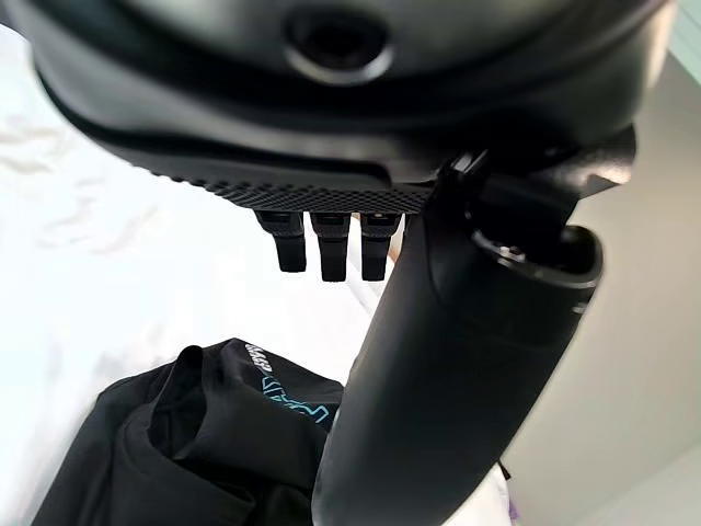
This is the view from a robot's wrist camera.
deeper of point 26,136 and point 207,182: Point 26,136
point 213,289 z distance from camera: 44.8 cm
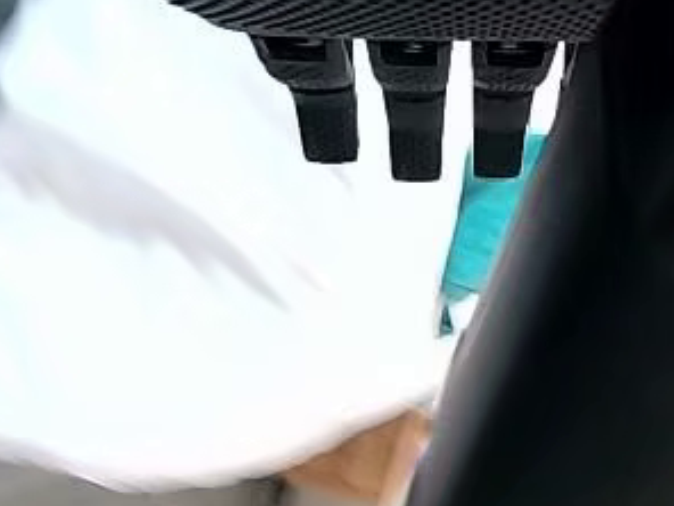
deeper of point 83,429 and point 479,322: Point 83,429
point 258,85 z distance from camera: 48.8 cm
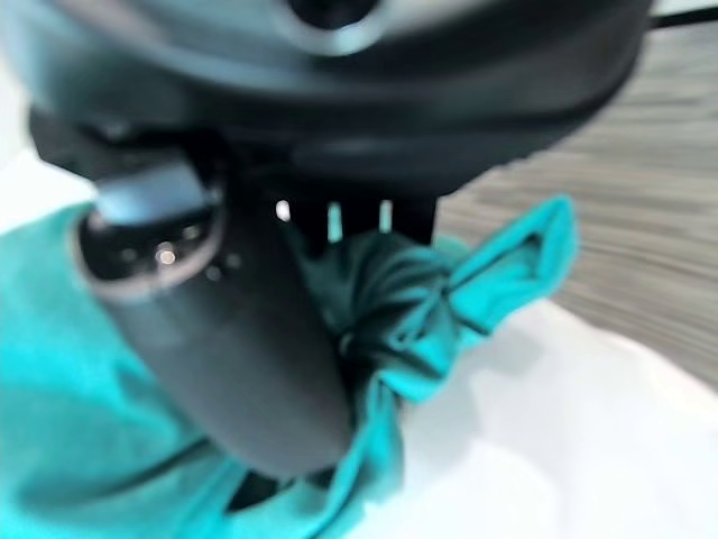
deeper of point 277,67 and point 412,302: Point 412,302
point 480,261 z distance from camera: 9.4 cm
